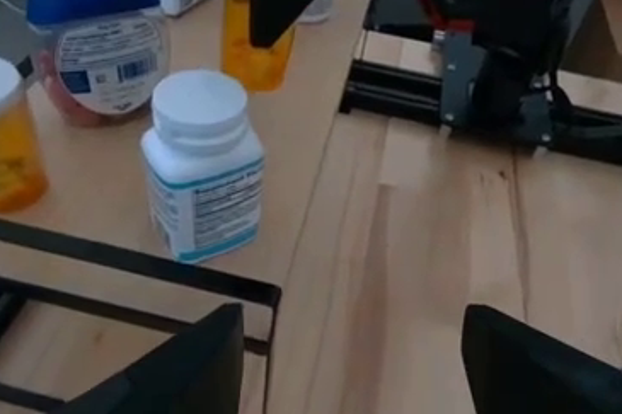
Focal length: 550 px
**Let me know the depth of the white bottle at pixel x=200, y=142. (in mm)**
224 mm.

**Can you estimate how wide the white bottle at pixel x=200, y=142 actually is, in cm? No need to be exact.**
5 cm.

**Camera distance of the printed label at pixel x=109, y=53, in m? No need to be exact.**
0.30 m.

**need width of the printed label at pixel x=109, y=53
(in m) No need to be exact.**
0.06 m.

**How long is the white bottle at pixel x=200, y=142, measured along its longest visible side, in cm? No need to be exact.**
9 cm.

